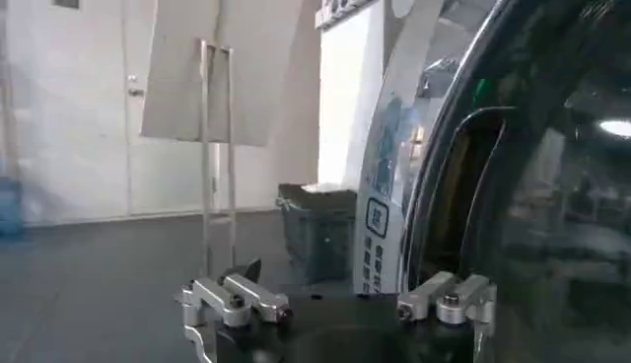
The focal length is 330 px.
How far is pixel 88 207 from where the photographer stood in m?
2.822

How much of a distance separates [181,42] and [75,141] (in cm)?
228.9

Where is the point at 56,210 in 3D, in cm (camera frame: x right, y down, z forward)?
(-220.7, 18.9, 271.3)

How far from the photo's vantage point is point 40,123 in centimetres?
264.4

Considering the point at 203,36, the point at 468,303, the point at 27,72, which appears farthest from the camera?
the point at 27,72

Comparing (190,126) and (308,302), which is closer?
(308,302)

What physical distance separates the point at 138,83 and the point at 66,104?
585 mm

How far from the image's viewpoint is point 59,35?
2.627 metres

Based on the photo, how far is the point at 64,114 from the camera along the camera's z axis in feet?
8.881

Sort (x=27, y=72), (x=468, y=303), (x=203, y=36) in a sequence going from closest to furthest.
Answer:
(x=468, y=303), (x=203, y=36), (x=27, y=72)

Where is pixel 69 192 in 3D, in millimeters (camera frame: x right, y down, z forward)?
(-2133, 41, 2758)

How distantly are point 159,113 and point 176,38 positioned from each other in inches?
10.53

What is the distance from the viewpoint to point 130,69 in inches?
113.93

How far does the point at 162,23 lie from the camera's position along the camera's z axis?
3.505 ft

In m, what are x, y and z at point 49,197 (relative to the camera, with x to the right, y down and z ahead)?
(-2.248, 0.081, 2.692)

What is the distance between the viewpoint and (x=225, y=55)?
124.3 centimetres

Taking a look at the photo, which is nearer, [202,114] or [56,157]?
[202,114]

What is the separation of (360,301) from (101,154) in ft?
10.979

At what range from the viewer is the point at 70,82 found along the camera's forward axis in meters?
2.704

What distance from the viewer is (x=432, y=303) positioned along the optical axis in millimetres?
143

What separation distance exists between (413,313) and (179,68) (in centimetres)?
125.0

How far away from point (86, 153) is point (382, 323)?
3.383m

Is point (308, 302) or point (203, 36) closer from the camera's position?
point (308, 302)
